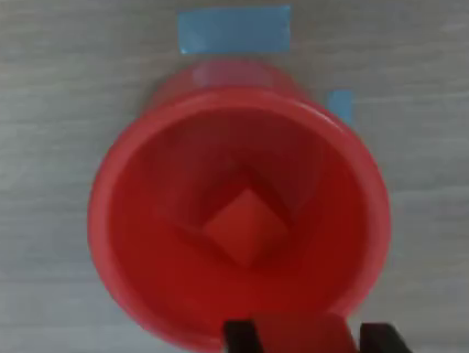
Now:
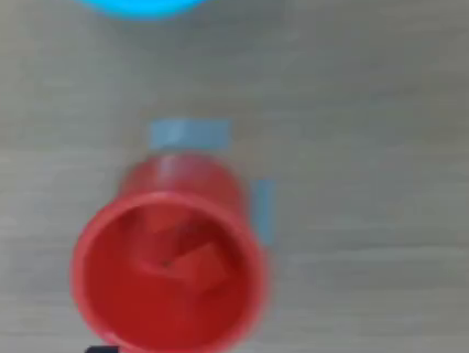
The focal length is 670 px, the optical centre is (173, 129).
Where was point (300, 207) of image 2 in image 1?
[390, 124]
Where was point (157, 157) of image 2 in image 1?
[191, 65]
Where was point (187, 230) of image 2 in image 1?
[237, 164]
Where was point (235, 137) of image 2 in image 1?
[300, 28]
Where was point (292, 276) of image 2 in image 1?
hidden
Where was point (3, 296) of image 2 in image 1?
out of view
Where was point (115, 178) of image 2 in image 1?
[133, 99]
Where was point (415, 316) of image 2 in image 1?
out of view
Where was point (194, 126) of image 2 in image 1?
[242, 15]
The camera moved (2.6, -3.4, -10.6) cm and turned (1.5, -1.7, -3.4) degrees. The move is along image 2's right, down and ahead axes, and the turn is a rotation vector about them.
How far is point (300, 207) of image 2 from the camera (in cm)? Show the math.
Match in image 1: (390, 124)
Lens distortion: small
Corrected for the turn = (390, 124) rotated by (-1.5, 1.7, 3.4) degrees = (412, 155)
Shift in x = 412 - 300 = 112 px
Pixels from centre = 412 - 173 = 239 px
Depth = (focal length * move right - pixels from centre * move ahead) / shift = (670 * 2.6 - 239 * (-10.6)) / 112 = (1742 - (-2533.4)) / 112 = 4275.4 / 112 = 38.2 cm
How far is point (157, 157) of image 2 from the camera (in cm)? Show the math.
Match in image 1: (191, 65)
Lens distortion: small
Corrected for the turn = (191, 65) rotated by (-1.5, 1.7, 3.4) degrees = (214, 84)
Shift in y = 84 - 157 = -73 px
Pixels from centre = 84 - 129 = -45 px
Depth = (focal length * move down - pixels from centre * move ahead) / shift = (670 * (-3.4) - (-45) * (-10.6)) / (-73) = (-2278 - 477) / (-73) = -2755 / (-73) = 37.7 cm
